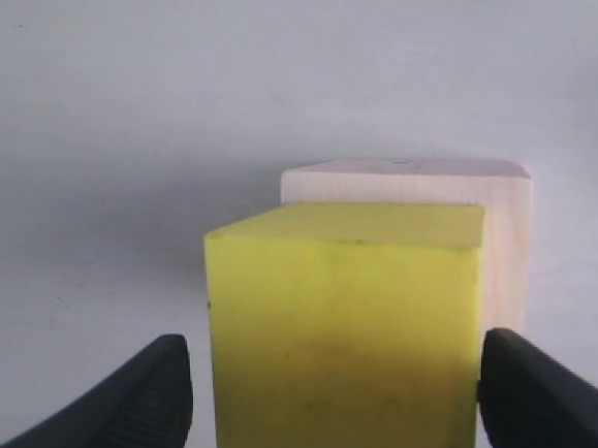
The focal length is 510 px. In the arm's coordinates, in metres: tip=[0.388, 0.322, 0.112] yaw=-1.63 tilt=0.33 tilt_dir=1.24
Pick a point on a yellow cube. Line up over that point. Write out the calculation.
Yellow cube: pixel (345, 350)
Going straight down, the gripper lands at: (335, 371)
Gap right in the image: about 0.004 m
Gap up in the image: about 0.011 m
Image right, in the arm's axes = (cos(yaw), sin(yaw)) = (cos(-1.63), sin(-1.63)) = (-0.059, -0.998)
Image up, in the arm's axes = (-sin(yaw), cos(yaw)) = (0.998, -0.059)
Move = gap right * image right + gap up * image up = 0.004 * (-0.059, -0.998) + 0.011 * (0.998, -0.059) = (0.011, -0.005) m
New position = tip + move = (0.388, 0.322) + (0.011, -0.005) = (0.399, 0.317) m
Distance to move = sqrt(0.011^2 + (-0.005)^2) = 0.012 m
Already lined up (within 0.02 m)? 0.012 < 0.02, so yes
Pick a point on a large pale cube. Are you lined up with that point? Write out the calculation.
Large pale cube: pixel (443, 200)
Going straight down, the gripper lands at: (335, 371)
Gap right in the image: about 0.018 m
Gap up in the image: about 0.032 m
Image right, in the arm's axes = (cos(yaw), sin(yaw)) = (cos(-1.63), sin(-1.63)) = (-0.059, -0.998)
Image up, in the arm's axes = (-sin(yaw), cos(yaw)) = (0.998, -0.059)
Move = gap right * image right + gap up * image up = 0.018 * (-0.059, -0.998) + 0.032 * (0.998, -0.059) = (0.031, -0.020) m
New position = tip + move = (0.388, 0.322) + (0.031, -0.020) = (0.419, 0.302) m
Distance to move = sqrt(0.031^2 + (-0.020)^2) = 0.037 m
Lined up (within 0.02 m)? 0.037 >= 0.02, so no
